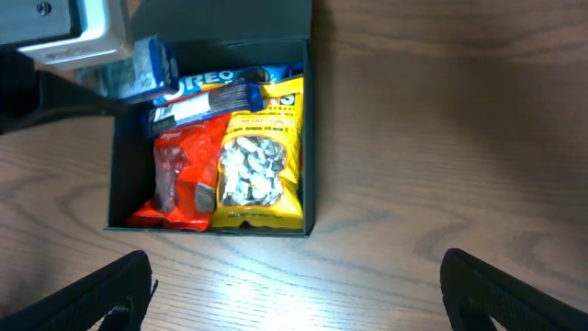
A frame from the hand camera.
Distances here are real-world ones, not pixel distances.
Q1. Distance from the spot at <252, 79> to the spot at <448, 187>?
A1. 9.4 inches

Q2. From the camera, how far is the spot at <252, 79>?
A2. 12.1 inches

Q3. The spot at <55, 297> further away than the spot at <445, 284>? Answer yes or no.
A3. no

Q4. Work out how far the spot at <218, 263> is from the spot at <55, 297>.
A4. 11.7 inches

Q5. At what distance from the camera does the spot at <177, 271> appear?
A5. 13.9 inches

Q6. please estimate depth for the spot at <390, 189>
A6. 13.0 inches

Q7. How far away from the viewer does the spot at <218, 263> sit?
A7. 13.7 inches

